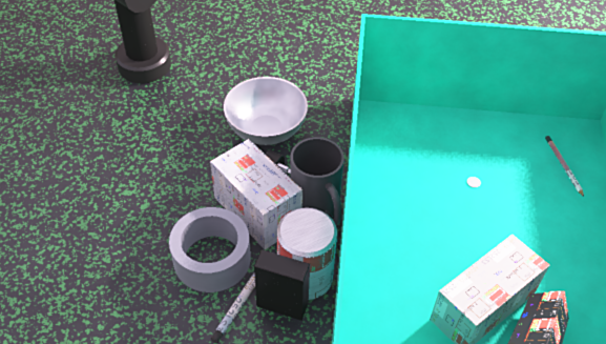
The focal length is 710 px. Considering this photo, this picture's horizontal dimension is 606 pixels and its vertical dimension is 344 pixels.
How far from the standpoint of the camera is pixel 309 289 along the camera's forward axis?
2.981 feet

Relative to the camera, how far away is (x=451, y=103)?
3.802ft

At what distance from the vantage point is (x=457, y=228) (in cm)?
100.9

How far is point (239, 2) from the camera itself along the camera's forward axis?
4.399 ft

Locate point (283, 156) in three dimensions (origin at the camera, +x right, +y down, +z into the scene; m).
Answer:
(-0.030, -0.023, 1.055)

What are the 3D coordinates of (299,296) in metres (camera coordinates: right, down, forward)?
(-0.004, 0.152, 0.867)

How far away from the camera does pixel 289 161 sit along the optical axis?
108.8cm

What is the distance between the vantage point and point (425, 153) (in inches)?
43.33

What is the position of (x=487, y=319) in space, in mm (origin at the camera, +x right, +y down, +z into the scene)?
(220, 176, 850)

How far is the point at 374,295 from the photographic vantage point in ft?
3.07

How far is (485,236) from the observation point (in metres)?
1.00

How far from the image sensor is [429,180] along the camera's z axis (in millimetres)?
1065
